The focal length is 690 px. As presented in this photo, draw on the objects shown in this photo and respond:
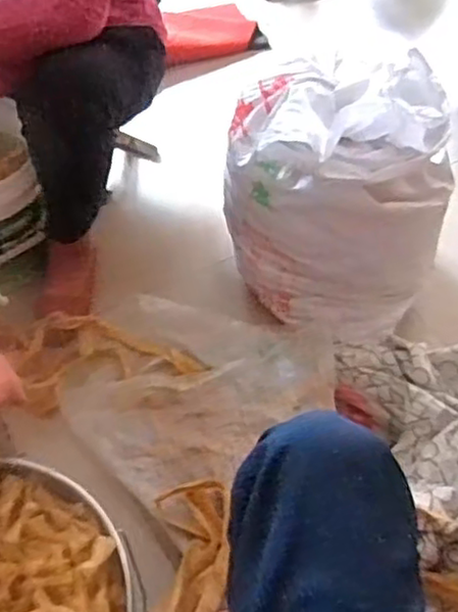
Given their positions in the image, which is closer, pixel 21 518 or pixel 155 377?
pixel 21 518

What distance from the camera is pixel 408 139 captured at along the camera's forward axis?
37.60 inches

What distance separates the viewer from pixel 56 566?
64.1cm

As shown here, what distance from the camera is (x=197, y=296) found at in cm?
129.2

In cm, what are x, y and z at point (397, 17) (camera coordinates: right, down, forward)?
(55.3, -95.1, 229.5)

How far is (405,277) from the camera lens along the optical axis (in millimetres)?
1161

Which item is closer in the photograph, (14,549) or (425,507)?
(14,549)

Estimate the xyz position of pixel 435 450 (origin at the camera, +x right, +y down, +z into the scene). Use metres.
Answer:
(0.289, 0.202, 0.995)

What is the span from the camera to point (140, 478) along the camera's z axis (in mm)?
1018

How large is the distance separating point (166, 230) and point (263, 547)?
2.712ft

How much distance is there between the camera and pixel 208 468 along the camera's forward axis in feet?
3.358

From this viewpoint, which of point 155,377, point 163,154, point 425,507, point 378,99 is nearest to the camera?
point 425,507

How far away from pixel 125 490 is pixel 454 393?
20.01 inches

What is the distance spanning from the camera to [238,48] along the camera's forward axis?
172.5 cm

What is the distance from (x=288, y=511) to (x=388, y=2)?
2135 mm

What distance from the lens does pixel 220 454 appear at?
1.035 metres

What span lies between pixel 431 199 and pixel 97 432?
0.609 m

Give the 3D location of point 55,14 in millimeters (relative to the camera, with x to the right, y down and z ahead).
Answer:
(-236, -394, 925)

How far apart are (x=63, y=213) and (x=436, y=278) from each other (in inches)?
30.34

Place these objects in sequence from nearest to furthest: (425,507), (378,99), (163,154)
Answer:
(425,507)
(378,99)
(163,154)

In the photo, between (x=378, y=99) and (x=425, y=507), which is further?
(x=378, y=99)

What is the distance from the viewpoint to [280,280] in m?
1.163

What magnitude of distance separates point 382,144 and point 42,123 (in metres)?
0.495
